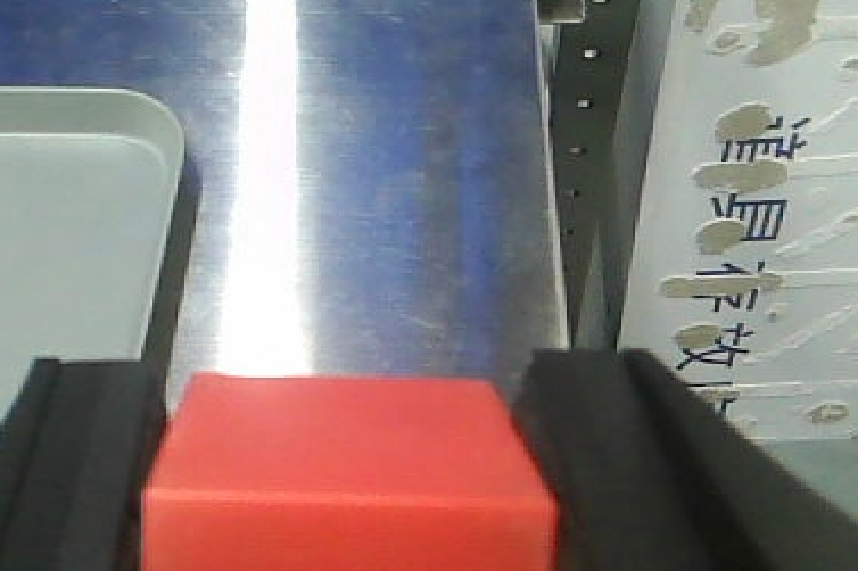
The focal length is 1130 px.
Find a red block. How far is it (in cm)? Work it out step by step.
Position in the image: (351, 531)
Endpoints: (144, 543), (554, 543)
Span in pixels = 554 - 144 = 410 px
Real span: about 3.2 cm
Depth = focal length * real span / span in pixels = 1130 * 3.2 / 410 = 8.8 cm
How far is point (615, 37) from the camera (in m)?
0.782
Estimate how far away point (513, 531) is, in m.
0.088
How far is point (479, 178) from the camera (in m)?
0.386
